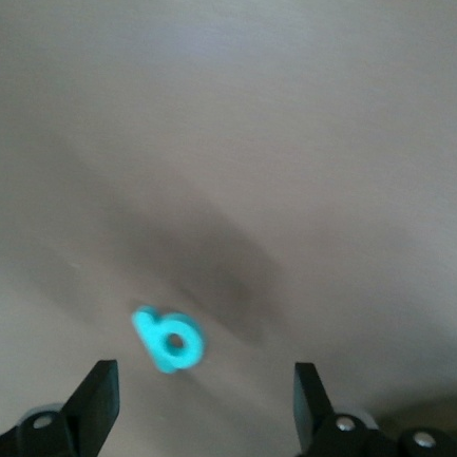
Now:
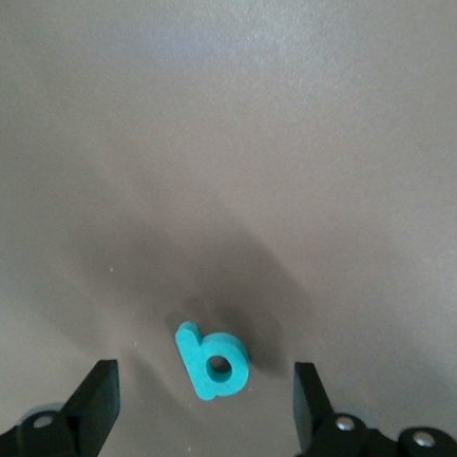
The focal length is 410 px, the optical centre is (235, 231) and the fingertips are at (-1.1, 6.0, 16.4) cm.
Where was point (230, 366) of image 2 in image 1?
[186, 342]
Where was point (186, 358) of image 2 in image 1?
[143, 336]
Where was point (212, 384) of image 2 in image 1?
[170, 358]
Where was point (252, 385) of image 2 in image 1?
[210, 358]
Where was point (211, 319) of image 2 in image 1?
[171, 300]
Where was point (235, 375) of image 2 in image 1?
[192, 349]
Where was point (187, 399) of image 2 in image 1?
[147, 372]
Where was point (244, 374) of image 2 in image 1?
[200, 348]
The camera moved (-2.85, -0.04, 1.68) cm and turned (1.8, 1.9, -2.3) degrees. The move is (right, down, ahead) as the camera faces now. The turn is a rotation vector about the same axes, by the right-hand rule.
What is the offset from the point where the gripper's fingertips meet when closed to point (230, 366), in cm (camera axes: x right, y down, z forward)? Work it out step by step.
Match in image 1: (186, 342)
Lens distortion: small
Without the rotation = (186, 342) rotated by (-1.8, -1.9, 2.3) degrees = (167, 354)
Disparity in x = 167 − 230 = -63 px
Pixels from centre = 167 − 235 = -68 px
Depth = (focal length × move right − pixels from centre × move ahead) ÷ disparity = (410 × (-2.85) − (-68) × 1.68) ÷ (-63) = (-1168.5 − (-114.24)) ÷ (-63) = -1054.26 ÷ (-63) = 16.7 cm
Right of the camera = (x − centre x) × depth ÷ focal length = (230 − 235) × 16.7 ÷ 410 = -0.2 cm
Down from the camera = (y − centre y) × depth ÷ focal length = (366 − 231) × 16.7 ÷ 410 = 5.5 cm
Offset = (right, down, depth) − fingertips = (-0.2, 5.5, 16.7) − (-1.1, 6.0, 16.4) = (0.9, -0.5, 0.3) cm
If I closed now, would that point be between the fingertips? yes
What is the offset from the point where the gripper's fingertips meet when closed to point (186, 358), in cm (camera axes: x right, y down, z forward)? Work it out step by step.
Match in image 1: (143, 336)
Lens distortion: small
Without the rotation = (143, 336) rotated by (-1.8, -1.9, 2.3) degrees = (123, 347)
Disparity in x = 123 − 186 = -63 px
Pixels from centre = 123 − 235 = -112 px
Depth = (focal length × move right − pixels from centre × move ahead) ÷ disparity = (410 × (-2.85) − (-112) × 1.68) ÷ (-63) = (-1168.5 − (-188.16)) ÷ (-63) = -980.34 ÷ (-63) = 15.6 cm
Right of the camera = (x − centre x) × depth ÷ focal length = (186 − 235) × 15.6 ÷ 410 = -1.9 cm
Down from the camera = (y − centre y) × depth ÷ focal length = (358 − 231) × 15.6 ÷ 410 = 4.8 cm
Offset = (right, down, depth) − fingertips = (-1.9, 4.8, 15.6) − (-1.1, 6.0, 16.4) = (-0.8, -1.2, -0.8) cm
If I closed now, would that point be between the fingertips? maybe
